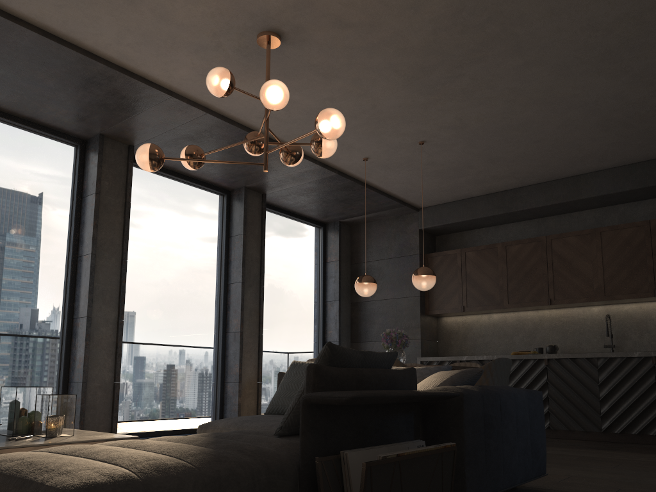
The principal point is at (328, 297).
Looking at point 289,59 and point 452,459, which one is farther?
point 289,59

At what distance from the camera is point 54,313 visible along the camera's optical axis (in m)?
5.33

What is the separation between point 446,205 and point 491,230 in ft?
2.35

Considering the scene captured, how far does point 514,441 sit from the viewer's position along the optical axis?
300 centimetres

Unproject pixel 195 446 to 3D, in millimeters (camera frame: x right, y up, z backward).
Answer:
(-487, -544, -2074)

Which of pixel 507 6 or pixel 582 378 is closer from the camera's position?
pixel 507 6

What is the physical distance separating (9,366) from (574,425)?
18.9ft

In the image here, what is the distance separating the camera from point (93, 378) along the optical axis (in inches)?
208

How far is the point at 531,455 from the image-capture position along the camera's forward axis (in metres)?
3.21

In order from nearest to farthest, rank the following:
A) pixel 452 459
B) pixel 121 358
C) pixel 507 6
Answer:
pixel 452 459 → pixel 507 6 → pixel 121 358

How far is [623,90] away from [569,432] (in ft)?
11.9

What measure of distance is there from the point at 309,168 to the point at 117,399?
319cm

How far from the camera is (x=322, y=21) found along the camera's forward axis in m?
3.87

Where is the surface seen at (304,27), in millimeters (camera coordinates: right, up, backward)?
(-163, 1881, -3942)

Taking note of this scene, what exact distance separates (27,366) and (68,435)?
2456 mm

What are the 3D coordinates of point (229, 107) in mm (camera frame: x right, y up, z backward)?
(-887, 1712, -5101)

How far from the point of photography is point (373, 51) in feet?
13.8

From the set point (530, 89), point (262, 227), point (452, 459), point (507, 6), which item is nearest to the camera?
point (452, 459)

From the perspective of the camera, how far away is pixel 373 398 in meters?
2.09

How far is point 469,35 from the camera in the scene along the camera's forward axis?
4015 millimetres

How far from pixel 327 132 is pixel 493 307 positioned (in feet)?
14.9

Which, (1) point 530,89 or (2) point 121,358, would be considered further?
(2) point 121,358

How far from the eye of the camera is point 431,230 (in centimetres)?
805
